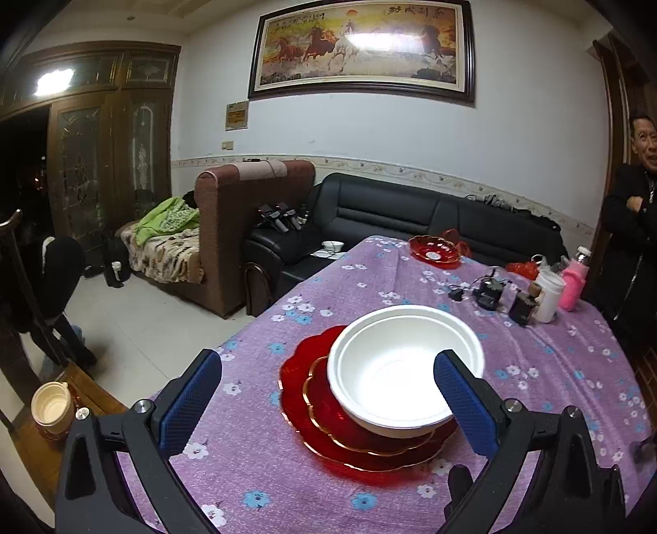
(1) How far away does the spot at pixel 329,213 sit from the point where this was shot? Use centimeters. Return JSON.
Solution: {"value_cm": 168}
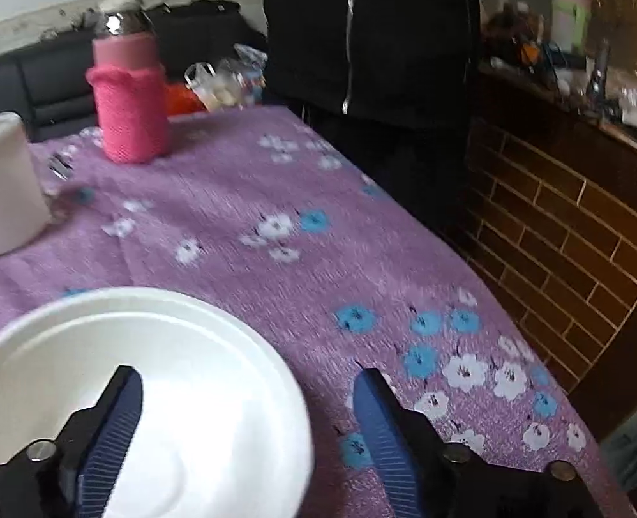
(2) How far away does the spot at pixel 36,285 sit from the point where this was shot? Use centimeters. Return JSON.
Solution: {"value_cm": 24}
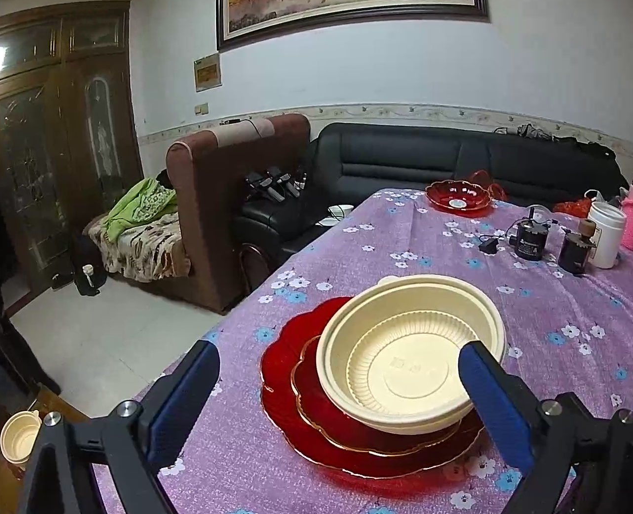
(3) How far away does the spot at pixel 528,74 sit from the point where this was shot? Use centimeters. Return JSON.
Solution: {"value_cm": 116}
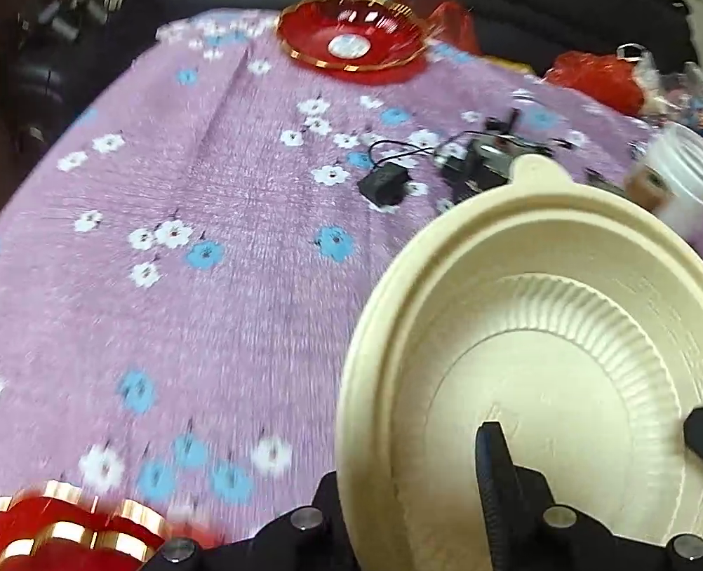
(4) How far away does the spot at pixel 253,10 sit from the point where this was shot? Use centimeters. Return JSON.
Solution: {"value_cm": 105}
